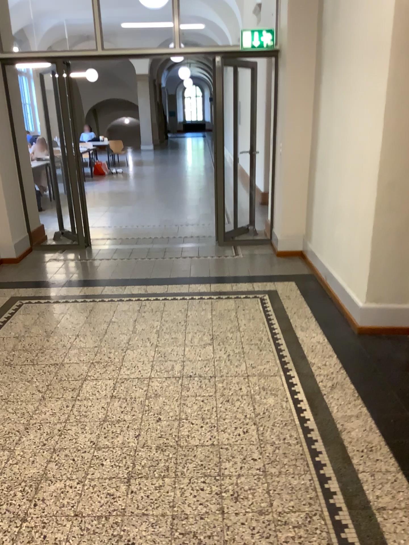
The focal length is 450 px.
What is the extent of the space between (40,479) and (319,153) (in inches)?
147

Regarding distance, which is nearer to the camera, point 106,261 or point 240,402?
point 240,402

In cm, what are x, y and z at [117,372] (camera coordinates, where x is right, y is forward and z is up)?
(-55, 286, -67)

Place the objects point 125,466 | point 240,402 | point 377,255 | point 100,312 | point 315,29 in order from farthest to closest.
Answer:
point 315,29
point 100,312
point 377,255
point 240,402
point 125,466

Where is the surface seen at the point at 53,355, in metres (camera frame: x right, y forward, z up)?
(-1.02, 3.08, -0.60)

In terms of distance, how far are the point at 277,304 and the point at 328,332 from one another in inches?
24.6

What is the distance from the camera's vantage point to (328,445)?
2.19 m

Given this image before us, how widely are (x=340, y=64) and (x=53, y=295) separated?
10.4 feet

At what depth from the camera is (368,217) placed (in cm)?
304

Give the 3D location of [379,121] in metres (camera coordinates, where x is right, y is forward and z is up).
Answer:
(1.10, 2.85, 0.91)

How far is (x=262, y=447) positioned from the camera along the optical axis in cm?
219

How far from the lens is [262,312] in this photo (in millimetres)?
3682

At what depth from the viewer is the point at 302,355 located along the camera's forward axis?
118 inches

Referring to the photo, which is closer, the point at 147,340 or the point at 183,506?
the point at 183,506

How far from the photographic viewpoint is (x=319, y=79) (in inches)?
175

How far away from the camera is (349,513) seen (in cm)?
182

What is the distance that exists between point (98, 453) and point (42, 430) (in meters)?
0.37

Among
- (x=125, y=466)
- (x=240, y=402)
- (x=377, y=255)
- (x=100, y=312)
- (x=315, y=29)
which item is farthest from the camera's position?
(x=315, y=29)

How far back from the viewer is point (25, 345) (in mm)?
3238

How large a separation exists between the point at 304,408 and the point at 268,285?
1.91 meters

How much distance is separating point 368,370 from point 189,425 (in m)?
1.19

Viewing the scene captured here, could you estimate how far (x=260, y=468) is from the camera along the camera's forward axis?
2.05 m

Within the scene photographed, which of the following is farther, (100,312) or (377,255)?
(100,312)
